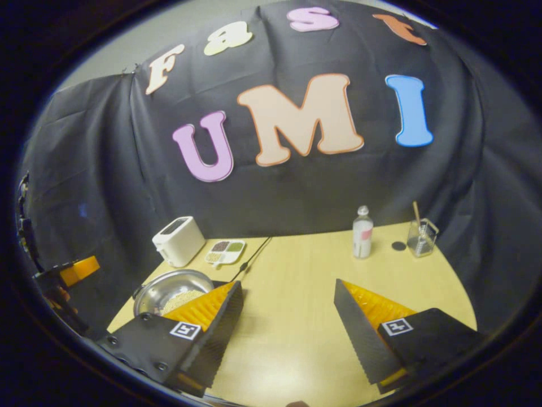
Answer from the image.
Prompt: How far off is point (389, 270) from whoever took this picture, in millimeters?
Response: Roughly 427 mm from the viewpoint.

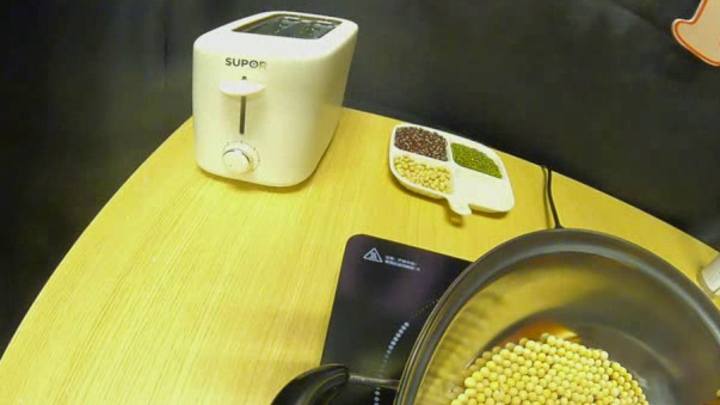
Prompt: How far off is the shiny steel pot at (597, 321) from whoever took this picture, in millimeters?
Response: Roughly 202 mm from the viewpoint.

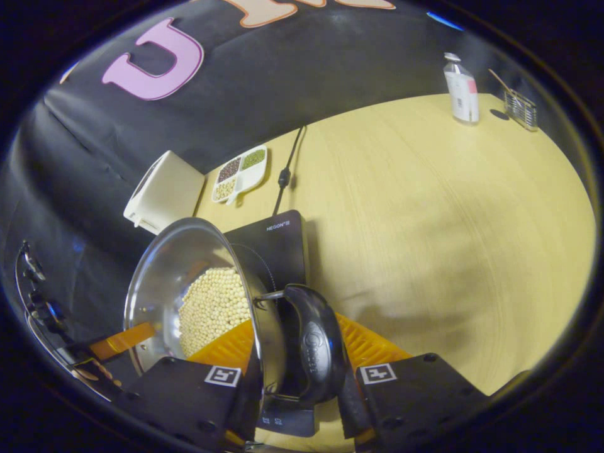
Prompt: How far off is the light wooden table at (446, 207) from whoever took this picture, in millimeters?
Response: Roughly 220 mm from the viewpoint.

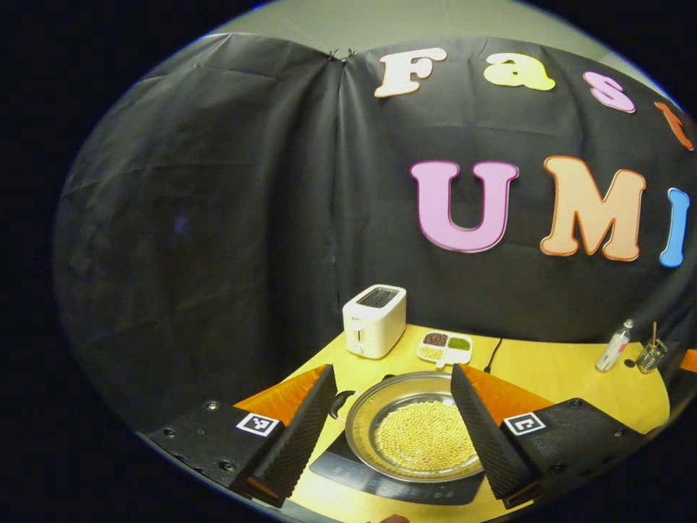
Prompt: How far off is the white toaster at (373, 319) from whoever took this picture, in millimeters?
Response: Roughly 573 mm from the viewpoint.

